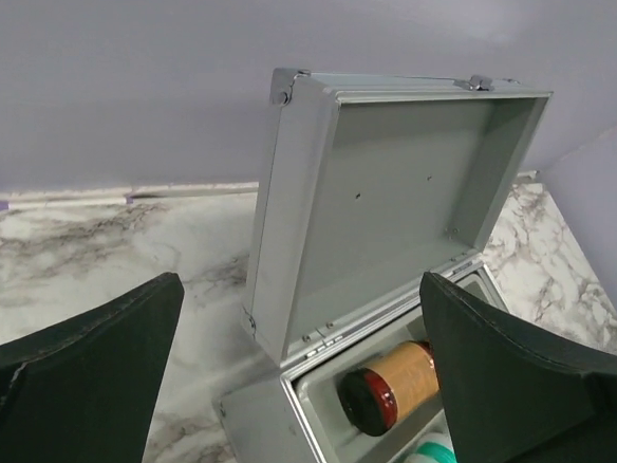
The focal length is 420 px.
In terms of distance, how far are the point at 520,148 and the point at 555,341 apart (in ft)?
1.008

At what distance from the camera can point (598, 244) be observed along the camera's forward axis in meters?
0.816

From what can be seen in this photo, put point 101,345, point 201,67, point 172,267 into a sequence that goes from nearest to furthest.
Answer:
point 101,345 → point 201,67 → point 172,267

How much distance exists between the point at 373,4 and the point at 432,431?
0.967 ft

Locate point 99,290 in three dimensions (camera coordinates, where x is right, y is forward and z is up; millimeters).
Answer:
(-162, 324, -46)

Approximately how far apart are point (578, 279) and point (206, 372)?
2.345 feet

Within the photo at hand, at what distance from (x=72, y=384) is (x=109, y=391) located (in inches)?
0.63

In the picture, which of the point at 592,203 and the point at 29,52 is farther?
the point at 592,203

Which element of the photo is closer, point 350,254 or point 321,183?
point 321,183

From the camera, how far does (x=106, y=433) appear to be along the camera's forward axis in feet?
0.325

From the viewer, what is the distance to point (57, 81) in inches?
9.63

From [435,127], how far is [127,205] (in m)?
0.266

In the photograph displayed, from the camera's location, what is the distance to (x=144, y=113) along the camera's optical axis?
11.61 inches

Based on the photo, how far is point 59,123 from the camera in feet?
0.906

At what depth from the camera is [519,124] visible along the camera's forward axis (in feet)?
1.109

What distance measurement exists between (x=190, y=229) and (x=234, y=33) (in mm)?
191

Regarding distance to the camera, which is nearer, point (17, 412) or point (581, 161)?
point (17, 412)

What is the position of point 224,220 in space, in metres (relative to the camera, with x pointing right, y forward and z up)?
(-0.083, 0.412, 0.011)

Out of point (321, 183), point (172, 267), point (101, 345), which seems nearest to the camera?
point (101, 345)

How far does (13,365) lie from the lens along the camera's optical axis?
0.072m

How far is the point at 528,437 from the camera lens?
7.4cm

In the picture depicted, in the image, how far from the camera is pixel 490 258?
2.057ft

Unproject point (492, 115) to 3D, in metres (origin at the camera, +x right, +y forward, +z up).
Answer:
(0.159, 0.350, 0.100)
